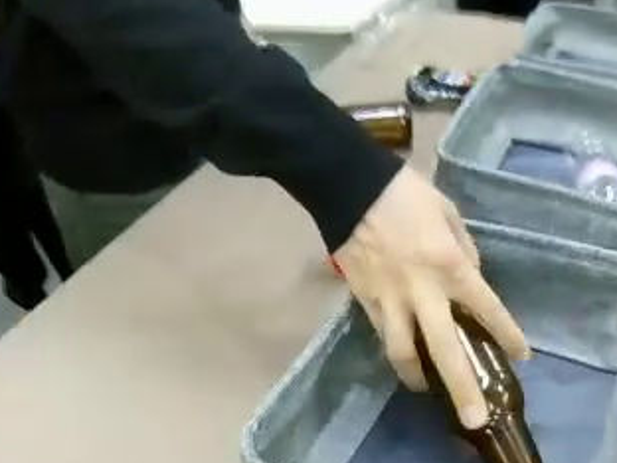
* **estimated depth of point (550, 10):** 105.1 centimeters
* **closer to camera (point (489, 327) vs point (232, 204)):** point (489, 327)
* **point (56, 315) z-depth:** 64.2 centimeters
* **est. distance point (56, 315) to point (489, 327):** 40.1 centimeters
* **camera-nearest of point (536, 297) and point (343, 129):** point (343, 129)
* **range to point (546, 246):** 52.9 centimeters
